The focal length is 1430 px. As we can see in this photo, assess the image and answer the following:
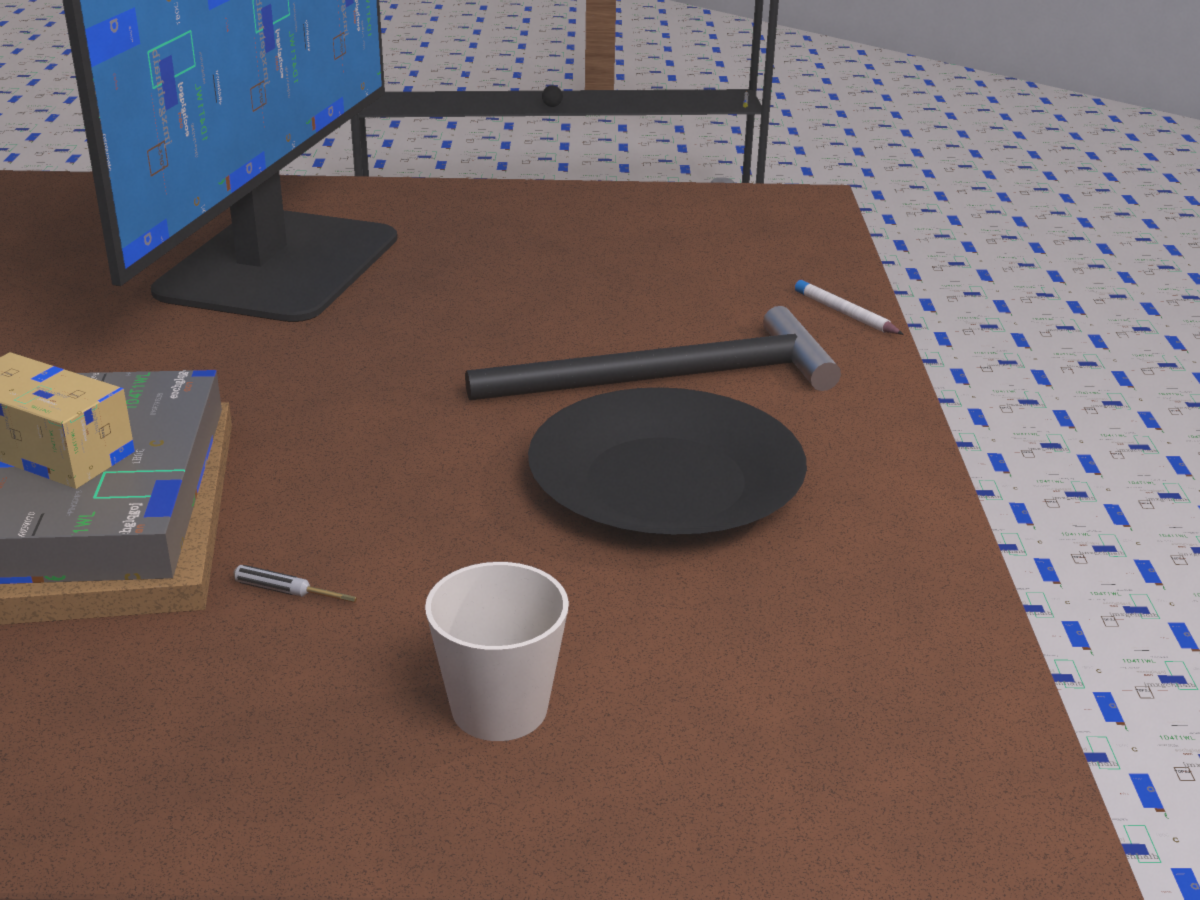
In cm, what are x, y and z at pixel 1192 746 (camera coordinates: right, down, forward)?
(74.6, 37.3, 179.8)

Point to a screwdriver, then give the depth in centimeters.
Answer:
(282, 583), 93.5 centimeters

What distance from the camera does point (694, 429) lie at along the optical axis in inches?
43.99

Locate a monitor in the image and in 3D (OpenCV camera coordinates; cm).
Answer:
(225, 140), at (-32.5, -26.9, 123.9)

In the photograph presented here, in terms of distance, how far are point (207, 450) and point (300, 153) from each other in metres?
0.45

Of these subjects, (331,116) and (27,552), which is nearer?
(27,552)

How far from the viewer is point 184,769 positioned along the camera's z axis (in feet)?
2.63

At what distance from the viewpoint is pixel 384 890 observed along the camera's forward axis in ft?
2.40

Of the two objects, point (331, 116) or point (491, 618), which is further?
point (331, 116)

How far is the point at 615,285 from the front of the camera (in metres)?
1.36

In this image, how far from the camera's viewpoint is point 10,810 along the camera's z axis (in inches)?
30.45

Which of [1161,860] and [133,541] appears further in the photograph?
[1161,860]

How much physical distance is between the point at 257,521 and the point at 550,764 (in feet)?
1.05

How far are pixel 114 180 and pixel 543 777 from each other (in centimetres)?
59.2

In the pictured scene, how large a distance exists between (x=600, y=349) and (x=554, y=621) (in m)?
0.46

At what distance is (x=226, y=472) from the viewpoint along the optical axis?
106.7cm

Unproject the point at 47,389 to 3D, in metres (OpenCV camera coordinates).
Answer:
(-0.367, -0.040, 0.948)

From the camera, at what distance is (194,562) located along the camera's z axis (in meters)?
0.93

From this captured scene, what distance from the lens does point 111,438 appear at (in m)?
0.95
